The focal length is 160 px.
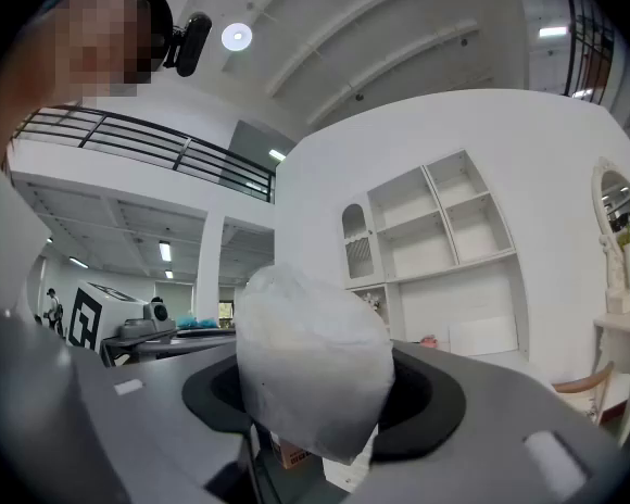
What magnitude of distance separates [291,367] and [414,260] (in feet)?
3.904

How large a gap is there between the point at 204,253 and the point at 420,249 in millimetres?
2134

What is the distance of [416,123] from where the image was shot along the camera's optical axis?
1122mm

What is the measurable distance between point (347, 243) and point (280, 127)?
138.22 inches

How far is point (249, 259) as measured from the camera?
4169mm

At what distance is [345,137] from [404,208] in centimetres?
129.4

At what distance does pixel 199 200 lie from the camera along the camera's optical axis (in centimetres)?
177.4

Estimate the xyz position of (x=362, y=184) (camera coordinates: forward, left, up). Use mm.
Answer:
(1475, -451, 655)

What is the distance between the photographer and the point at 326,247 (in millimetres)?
1672

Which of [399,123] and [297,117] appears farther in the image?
[297,117]

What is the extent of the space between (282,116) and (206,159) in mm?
2224

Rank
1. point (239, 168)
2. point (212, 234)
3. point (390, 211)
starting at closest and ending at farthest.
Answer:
point (390, 211)
point (212, 234)
point (239, 168)

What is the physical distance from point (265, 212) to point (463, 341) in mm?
2706

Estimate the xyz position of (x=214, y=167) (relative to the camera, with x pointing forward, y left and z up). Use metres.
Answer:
(2.273, 1.636, 1.363)

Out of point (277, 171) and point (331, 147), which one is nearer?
point (331, 147)

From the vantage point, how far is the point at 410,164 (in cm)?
114.4

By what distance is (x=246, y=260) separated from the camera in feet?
13.936

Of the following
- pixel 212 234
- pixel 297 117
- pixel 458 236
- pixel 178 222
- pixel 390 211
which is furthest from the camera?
pixel 297 117

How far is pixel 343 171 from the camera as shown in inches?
66.36

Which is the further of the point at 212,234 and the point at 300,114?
the point at 300,114

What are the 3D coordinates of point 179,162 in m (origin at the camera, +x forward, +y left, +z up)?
(1.816, 1.955, 1.286)

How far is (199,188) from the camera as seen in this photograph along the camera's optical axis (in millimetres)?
1794

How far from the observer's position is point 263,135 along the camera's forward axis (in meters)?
3.242
